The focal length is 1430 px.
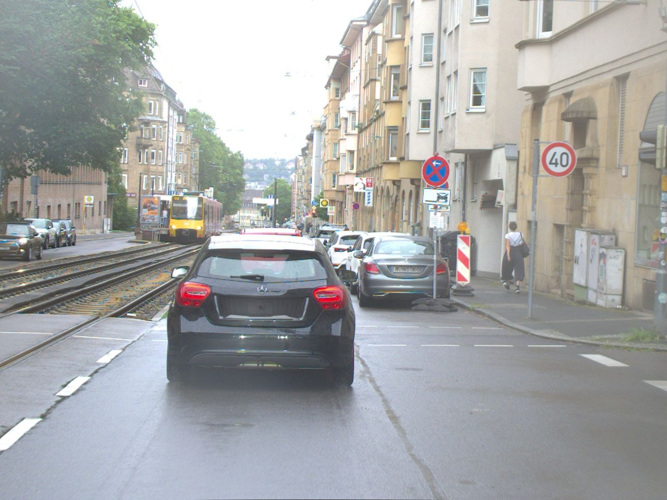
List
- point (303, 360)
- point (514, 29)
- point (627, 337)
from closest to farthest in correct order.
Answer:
point (303, 360) → point (627, 337) → point (514, 29)

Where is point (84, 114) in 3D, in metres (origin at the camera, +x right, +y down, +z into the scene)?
(-11.39, -6.16, 65.14)

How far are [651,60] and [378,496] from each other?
19158 mm

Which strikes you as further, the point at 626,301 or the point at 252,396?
the point at 626,301

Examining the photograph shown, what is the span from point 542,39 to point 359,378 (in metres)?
23.1

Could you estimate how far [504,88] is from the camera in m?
43.0

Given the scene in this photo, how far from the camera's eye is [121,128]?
6593 centimetres

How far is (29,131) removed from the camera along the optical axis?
6339 centimetres

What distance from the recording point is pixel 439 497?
807cm

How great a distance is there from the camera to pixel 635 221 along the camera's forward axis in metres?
26.3

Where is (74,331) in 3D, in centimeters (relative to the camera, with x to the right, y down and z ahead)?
(-346, 108, 1906)

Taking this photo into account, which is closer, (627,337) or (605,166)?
(627,337)

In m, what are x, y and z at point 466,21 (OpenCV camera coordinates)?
(4.36, -7.45, 47.01)

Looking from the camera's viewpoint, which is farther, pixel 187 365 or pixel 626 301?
pixel 626 301

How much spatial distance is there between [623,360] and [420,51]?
4971 cm

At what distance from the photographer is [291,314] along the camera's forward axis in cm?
1275

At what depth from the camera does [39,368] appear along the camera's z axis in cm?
1425

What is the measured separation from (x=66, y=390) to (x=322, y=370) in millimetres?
2281

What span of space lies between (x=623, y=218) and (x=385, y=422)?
17171mm

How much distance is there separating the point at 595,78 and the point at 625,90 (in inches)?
112

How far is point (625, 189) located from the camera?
27.2 m

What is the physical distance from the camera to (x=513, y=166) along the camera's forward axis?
41607 mm

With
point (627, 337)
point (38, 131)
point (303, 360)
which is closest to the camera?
point (303, 360)
